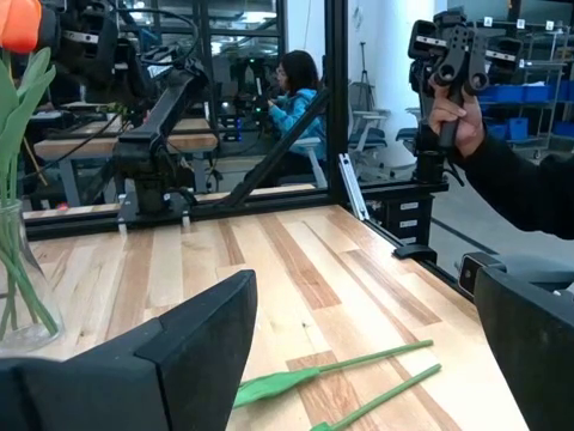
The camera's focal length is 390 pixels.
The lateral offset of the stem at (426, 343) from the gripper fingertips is 8.4 centimetres right.
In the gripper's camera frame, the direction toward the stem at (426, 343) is down.
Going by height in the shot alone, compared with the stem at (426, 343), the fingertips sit higher.
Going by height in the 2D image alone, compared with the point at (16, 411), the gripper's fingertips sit higher.
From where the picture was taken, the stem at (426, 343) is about 40.3 centimetres away.
